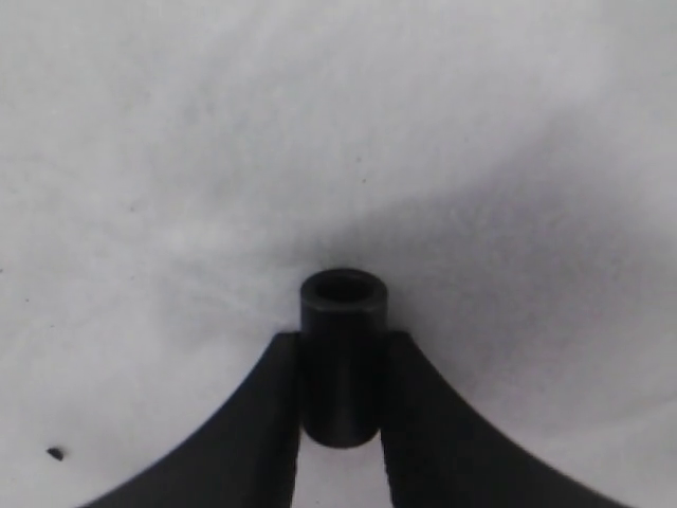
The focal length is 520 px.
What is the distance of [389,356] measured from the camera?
0.342 feet

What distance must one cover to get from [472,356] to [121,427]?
0.09m

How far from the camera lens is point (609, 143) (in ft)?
0.34

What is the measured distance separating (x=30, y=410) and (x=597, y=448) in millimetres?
149

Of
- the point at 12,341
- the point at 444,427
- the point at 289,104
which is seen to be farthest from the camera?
the point at 12,341

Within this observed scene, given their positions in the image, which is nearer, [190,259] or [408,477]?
[408,477]

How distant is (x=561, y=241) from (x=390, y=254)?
37 millimetres

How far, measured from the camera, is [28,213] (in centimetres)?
10.9

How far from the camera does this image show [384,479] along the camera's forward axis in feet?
0.47

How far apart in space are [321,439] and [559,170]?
0.248 feet

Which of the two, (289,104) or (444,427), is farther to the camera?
(289,104)

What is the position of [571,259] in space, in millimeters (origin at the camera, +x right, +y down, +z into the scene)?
(50, 7, 115)

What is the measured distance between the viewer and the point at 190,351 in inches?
4.93

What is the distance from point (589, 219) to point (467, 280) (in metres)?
0.03

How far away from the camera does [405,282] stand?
4.63 inches

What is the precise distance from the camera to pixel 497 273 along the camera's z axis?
11.7cm

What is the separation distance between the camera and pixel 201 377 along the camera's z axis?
12.9 centimetres

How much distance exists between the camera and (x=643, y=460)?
0.468ft

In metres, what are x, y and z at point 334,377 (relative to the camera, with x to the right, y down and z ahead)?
(-0.002, 0.030, 0.105)

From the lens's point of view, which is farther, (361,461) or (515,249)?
(361,461)

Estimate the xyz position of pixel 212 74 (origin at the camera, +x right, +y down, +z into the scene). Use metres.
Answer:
(-0.025, -0.029, 0.098)

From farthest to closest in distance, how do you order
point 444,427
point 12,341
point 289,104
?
point 12,341, point 289,104, point 444,427

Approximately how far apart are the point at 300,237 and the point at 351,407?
0.04 meters
